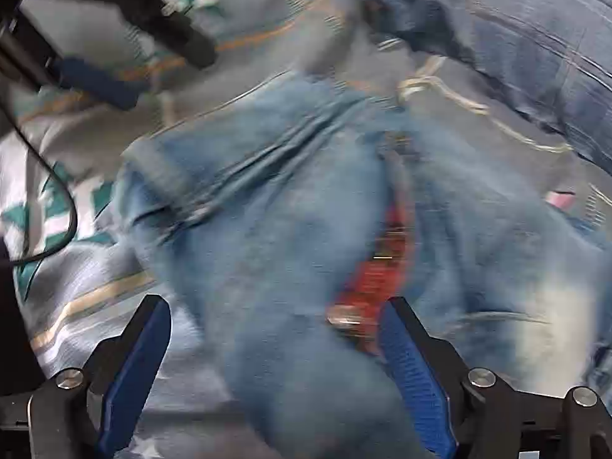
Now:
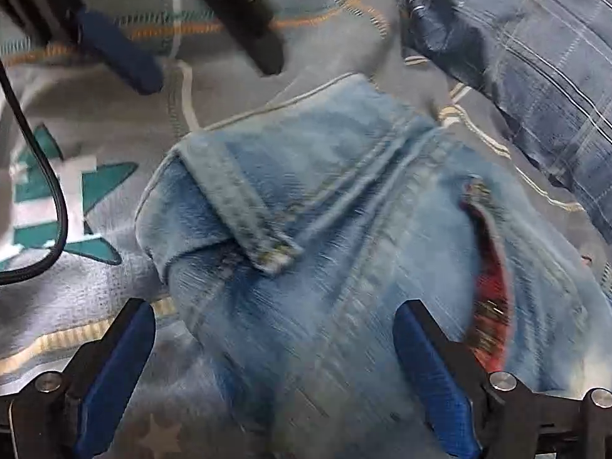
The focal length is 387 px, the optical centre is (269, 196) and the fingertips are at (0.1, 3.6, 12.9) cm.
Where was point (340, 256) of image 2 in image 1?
[256, 205]
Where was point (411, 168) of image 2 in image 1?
[333, 134]
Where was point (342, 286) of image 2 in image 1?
[255, 226]
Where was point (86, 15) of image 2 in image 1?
[64, 62]
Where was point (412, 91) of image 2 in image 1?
[381, 73]
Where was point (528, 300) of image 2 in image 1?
[445, 225]
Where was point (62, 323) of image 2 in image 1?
[79, 293]
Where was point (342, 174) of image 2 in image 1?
[262, 149]
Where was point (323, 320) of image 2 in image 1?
[238, 250]
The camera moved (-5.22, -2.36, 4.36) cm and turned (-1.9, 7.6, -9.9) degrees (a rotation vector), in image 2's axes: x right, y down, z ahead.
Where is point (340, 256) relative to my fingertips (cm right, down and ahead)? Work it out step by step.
In image 1: (256, 205)
Lens distortion: small
With the camera's turn undone = (256, 205) rotated by (1.9, -7.6, 9.9) degrees = (204, 185)
Shift in x = 204 − 340 = -136 px
Pixels from centre = 204 − 269 = -65 px
Depth = (focal length × move right − pixels from centre × move ahead) ÷ shift = (387 × (-5.22) − (-65) × 4.36) ÷ (-136) = (-2020.14 − (-283.4)) ÷ (-136) = -1736.74 ÷ (-136) = 12.8 cm
Right of the camera = (x − centre x) × depth ÷ focal length = (340 − 269) × 12.8 ÷ 387 = 2.3 cm
Down from the camera = (y − centre y) × depth ÷ focal length = (256 − 196) × 12.8 ÷ 387 = 2.0 cm
From the fingertips = (right, down, depth) − fingertips = (2.3, 2.0, 12.8) − (0.1, 3.6, 12.9) = (2.2, -1.6, -0.1) cm
Would closing now pinch that exact spot? maybe
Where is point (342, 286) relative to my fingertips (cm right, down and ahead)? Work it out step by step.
In image 1: (255, 226)
Lens distortion: small
With the camera's turn undone = (255, 226) rotated by (1.9, -7.6, 9.9) degrees = (199, 206)
Shift in x = 199 − 342 = -143 px
Pixels from centre = 199 − 269 = -70 px
Depth = (focal length × move right − pixels from centre × move ahead) ÷ shift = (387 × (-5.22) − (-70) × 4.36) ÷ (-143) = (-2020.14 − (-305.2)) ÷ (-143) = -1714.94 ÷ (-143) = 12.0 cm
Right of the camera = (x − centre x) × depth ÷ focal length = (342 − 269) × 12.0 ÷ 387 = 2.3 cm
Down from the camera = (y − centre y) × depth ÷ focal length = (286 − 196) × 12.0 ÷ 387 = 2.8 cm
From the fingertips = (right, down, depth) − fingertips = (2.3, 2.8, 12.0) − (0.1, 3.6, 12.9) = (2.2, -0.8, -0.9) cm
Would closing now pinch that exact spot? maybe
